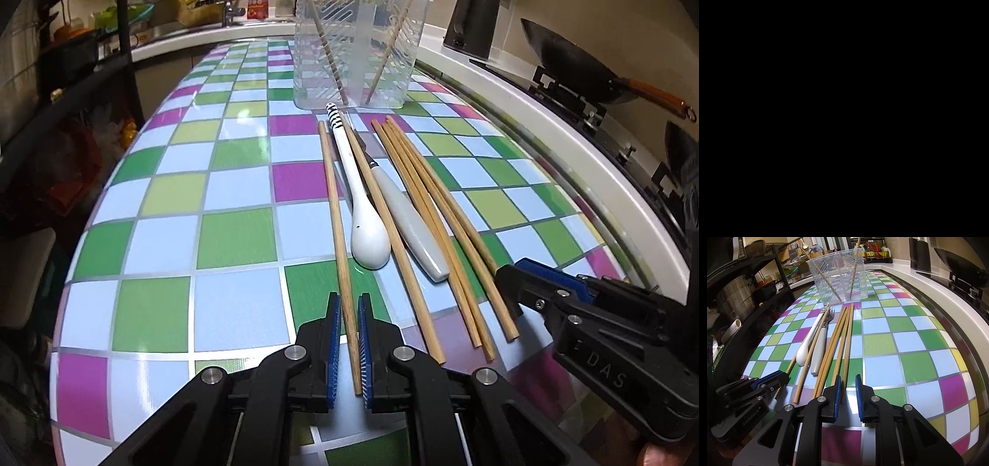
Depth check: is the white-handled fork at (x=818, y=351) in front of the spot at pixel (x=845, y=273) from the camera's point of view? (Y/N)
Y
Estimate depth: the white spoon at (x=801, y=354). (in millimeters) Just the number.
162
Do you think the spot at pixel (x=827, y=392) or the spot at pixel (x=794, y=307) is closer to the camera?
spot at pixel (x=827, y=392)
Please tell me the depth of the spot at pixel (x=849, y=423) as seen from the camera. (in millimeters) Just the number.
97
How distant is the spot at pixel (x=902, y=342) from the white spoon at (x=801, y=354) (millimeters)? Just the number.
159
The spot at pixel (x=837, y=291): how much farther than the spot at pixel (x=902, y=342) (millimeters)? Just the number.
119
